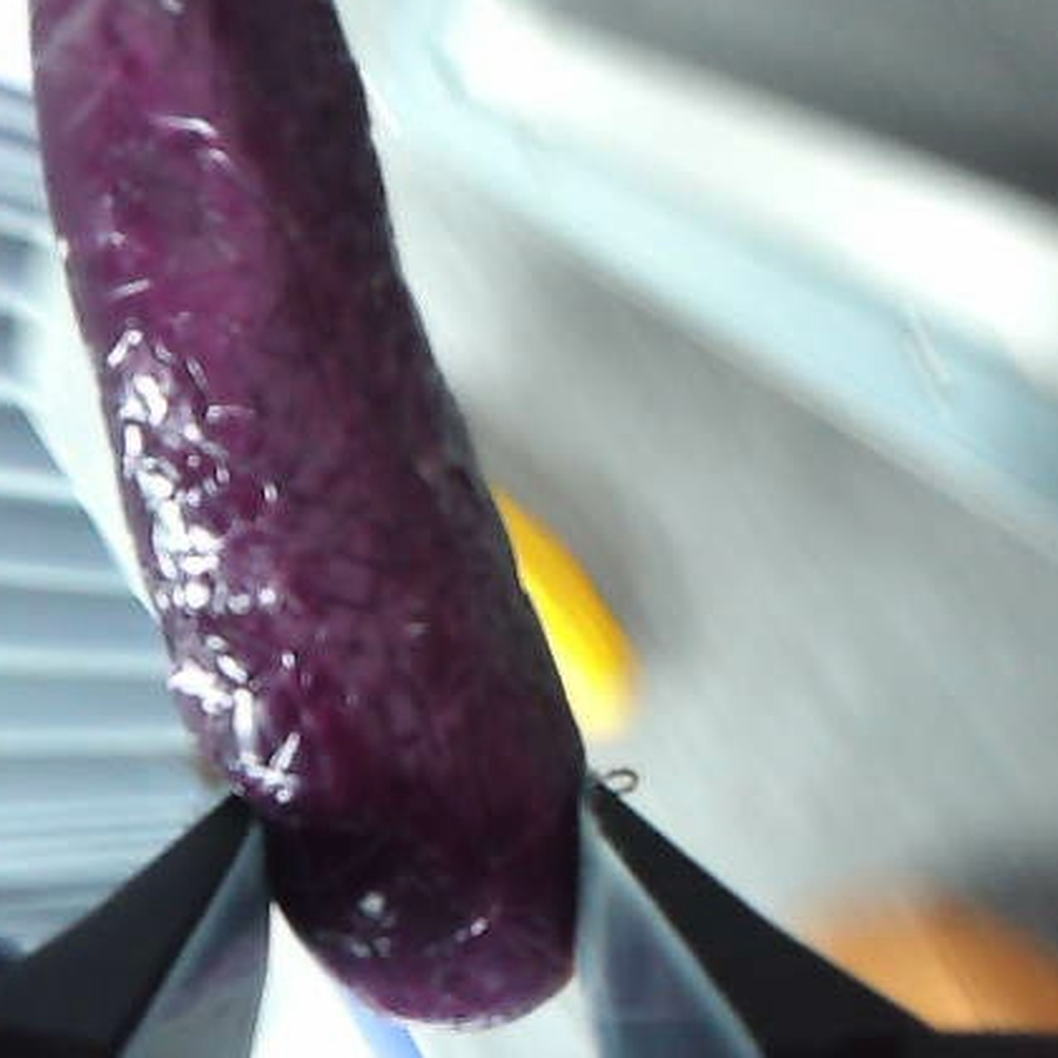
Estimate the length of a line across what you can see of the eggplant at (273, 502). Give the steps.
Actual size ≈ 3.5 cm
Opposite edges: (137, 548), (466, 438)
Size in the image = √((466 - 137)² + (548 - 438)²) = 347 px
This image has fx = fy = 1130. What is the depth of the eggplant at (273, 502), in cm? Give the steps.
Distance from the camera = focal length · actual size / size in the image = 1130 · 3.5 / 347 = 11.4 cm
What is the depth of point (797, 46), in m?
0.281
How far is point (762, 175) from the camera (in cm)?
23.8
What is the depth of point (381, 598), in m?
0.108
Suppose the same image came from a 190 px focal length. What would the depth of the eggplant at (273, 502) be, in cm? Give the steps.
Distance from the camera = focal length · actual size / size in the image = 190 · 3.5 / 347 = 1.9 cm
